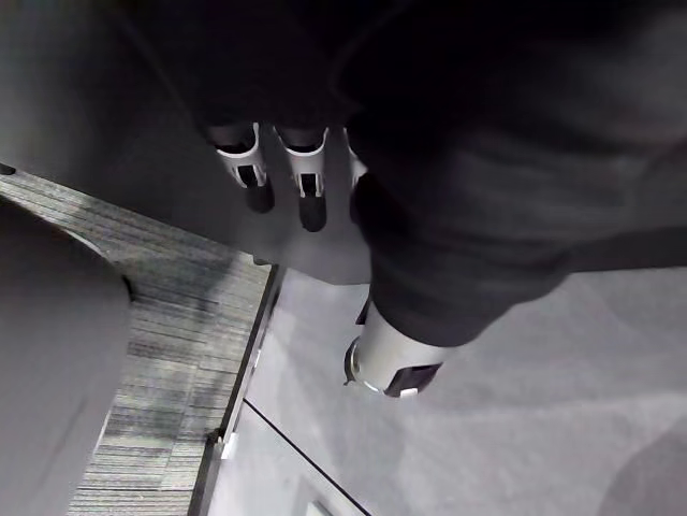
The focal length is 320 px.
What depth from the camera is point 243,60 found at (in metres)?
0.074

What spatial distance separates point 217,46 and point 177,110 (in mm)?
130

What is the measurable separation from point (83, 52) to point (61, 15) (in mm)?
16

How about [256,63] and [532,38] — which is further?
[256,63]

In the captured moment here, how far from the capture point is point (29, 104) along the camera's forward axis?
0.172 meters

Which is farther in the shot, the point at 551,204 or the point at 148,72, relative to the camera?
the point at 148,72

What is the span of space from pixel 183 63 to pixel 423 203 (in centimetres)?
6.2

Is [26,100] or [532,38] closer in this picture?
[532,38]

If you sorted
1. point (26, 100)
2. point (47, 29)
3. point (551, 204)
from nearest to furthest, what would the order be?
1. point (551, 204)
2. point (47, 29)
3. point (26, 100)

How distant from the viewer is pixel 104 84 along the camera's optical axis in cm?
16.2

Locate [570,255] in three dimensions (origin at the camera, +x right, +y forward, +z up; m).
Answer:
(0.053, 0.079, 0.004)

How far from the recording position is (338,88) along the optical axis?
0.244 ft

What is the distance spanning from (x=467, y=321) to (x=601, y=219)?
5.1cm

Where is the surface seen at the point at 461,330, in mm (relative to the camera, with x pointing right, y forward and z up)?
(36, 108, -20)

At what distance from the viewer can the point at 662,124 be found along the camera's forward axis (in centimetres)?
5.4

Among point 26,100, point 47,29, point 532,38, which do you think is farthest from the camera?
point 26,100

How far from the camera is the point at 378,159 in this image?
0.225ft

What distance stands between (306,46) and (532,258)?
0.230 ft

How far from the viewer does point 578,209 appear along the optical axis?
0.064 meters

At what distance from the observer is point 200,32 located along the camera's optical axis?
0.067 m

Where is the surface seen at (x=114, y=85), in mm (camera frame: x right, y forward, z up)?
(-119, 163, 93)

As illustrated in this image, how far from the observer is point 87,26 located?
13.4 cm
